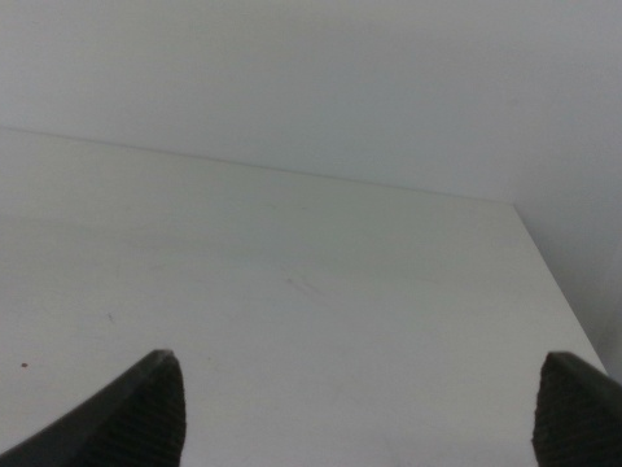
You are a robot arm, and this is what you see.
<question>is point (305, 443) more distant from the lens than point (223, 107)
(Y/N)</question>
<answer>N</answer>
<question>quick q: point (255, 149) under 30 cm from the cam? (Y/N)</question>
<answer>N</answer>
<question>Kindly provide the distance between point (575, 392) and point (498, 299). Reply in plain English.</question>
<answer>Approximately 38.9 cm.</answer>
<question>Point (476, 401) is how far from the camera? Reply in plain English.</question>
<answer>That's 36.3 cm.</answer>
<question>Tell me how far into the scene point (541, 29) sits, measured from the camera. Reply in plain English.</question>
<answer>It's roughly 56.6 cm from the lens.</answer>
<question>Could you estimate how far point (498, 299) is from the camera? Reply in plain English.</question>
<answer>47.3 cm from the camera.</answer>
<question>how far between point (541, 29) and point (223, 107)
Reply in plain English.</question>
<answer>About 32.5 cm.</answer>
